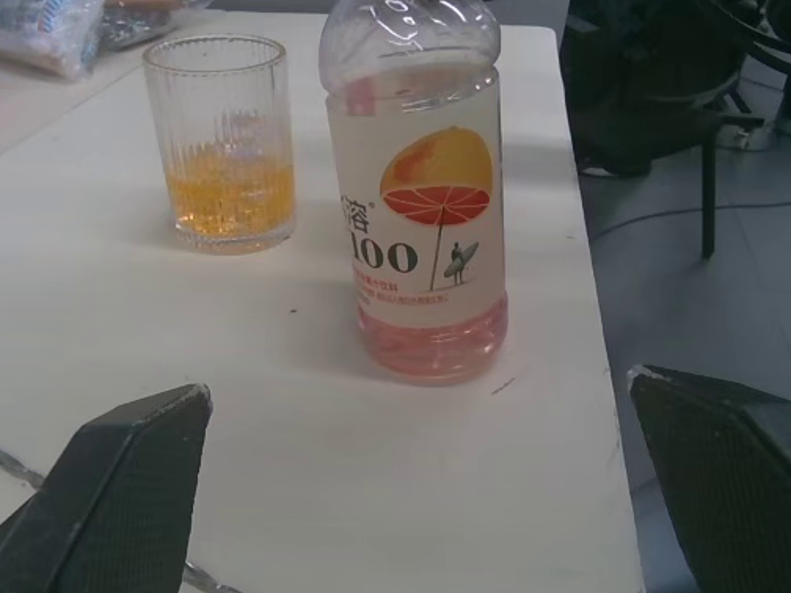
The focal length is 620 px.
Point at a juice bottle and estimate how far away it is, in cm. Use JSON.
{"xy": [411, 41], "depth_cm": 18.8}
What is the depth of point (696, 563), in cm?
8.4
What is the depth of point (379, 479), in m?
0.214
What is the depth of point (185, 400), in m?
0.090
